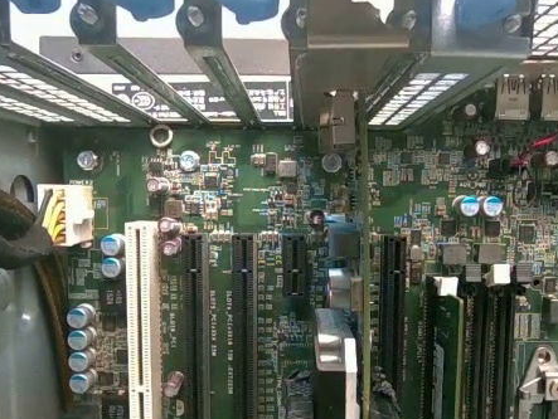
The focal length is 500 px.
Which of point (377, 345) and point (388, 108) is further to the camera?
point (377, 345)

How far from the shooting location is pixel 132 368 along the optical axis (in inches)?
7.85

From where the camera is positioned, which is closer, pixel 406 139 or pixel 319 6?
pixel 319 6

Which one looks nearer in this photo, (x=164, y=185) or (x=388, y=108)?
(x=388, y=108)

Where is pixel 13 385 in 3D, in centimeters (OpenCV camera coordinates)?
(-9.8, 6.5, 18.4)

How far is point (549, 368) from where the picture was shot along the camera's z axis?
0.202 metres

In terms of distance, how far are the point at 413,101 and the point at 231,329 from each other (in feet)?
0.395

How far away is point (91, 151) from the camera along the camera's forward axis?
21.0 cm

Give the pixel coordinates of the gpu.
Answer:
[336,368]

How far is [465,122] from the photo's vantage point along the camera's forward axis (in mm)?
202

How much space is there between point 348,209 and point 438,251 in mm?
42

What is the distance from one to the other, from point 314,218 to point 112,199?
8.4 centimetres

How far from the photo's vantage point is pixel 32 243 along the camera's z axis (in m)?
0.165

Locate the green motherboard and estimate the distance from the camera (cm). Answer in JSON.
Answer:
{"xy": [276, 204], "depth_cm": 20.7}

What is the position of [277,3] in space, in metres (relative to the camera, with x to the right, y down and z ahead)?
(0.000, -0.037, 0.092)

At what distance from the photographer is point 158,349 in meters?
0.206

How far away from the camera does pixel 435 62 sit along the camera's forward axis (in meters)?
0.102

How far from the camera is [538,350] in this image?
7.97 inches

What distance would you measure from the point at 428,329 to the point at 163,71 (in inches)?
6.05
